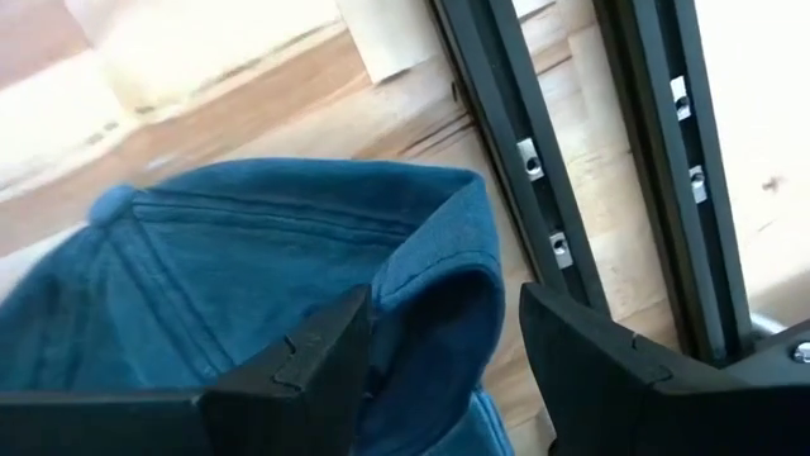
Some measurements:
To line the gripper up with the blue hat at (241,279), it needs to move 7.1 cm to the left.
The distance from the camera to the blue hat at (241,279) is 14.4 cm.
